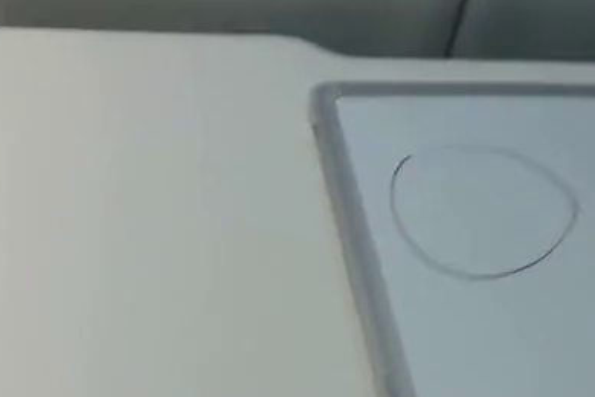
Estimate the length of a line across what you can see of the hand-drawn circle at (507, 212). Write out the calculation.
Physical size ≈ 12.8 cm
Opposite edges: (391, 212), (578, 212)
Size in pixels = 578 − 391 = 187 px
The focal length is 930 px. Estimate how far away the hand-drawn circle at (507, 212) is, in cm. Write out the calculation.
Depth = focal length × physical size ÷ size in pixels = 930 × 12.8 ÷ 187 = 63.7 cm
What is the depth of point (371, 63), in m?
0.756
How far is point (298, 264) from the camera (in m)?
0.588
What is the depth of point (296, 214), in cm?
62.1
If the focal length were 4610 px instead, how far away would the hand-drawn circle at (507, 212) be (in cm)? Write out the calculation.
Depth = focal length × physical size ÷ size in pixels = 4610 × 12.8 ÷ 187 = 315.6 cm
